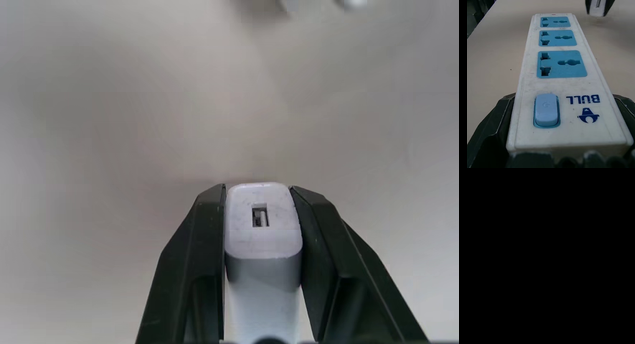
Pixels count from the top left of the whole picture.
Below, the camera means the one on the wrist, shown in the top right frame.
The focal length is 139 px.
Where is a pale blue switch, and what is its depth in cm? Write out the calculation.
Location: (546, 109)
Opposite edges: (546, 93), (546, 127)
Span in pixels = 127 - 93 = 34 px
Physical span ≈ 1.7 cm
Depth = focal length · physical span / span in pixels = 139 · 1.7 / 34 = 6.9 cm
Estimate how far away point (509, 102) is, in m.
0.075
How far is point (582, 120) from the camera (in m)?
0.064
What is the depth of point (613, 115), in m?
0.065
